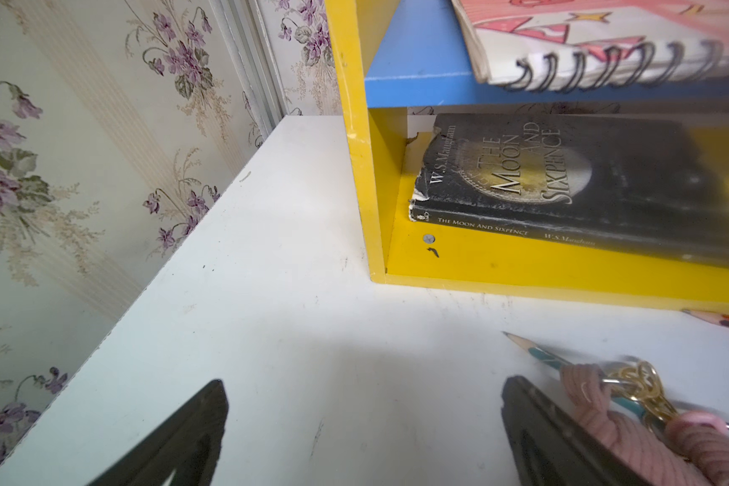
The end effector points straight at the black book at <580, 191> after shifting 16.6 centimeters to the right and 1.4 centimeters up.
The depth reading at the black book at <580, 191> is 22.1 centimeters.
